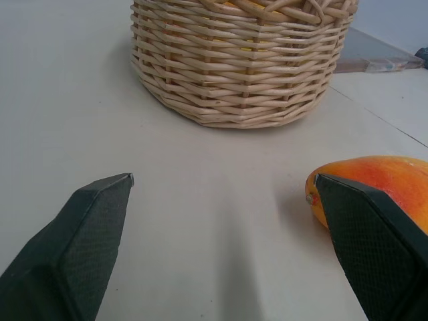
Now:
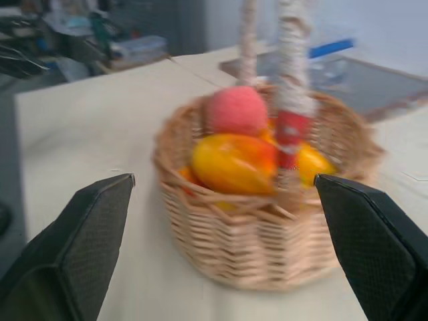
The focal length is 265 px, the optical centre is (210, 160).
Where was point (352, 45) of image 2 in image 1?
hidden
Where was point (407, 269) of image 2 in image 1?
on the gripper
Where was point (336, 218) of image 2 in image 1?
on the gripper
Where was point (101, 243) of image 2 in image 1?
on the gripper
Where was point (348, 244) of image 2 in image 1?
on the gripper
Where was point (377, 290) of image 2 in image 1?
on the gripper
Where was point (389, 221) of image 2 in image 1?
on the gripper
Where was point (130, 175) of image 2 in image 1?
on the gripper
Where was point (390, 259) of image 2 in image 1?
on the gripper
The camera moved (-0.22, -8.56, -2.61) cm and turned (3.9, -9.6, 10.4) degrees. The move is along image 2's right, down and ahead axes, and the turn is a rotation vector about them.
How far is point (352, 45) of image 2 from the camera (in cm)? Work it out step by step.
Same point in image 1: hidden, so can't triangulate
Depth by eye ≈ 65.0 cm
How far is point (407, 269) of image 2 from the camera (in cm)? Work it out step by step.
Same point in image 1: it moves with the camera, so can't triangulate
Depth by eye ≈ 5.6 cm
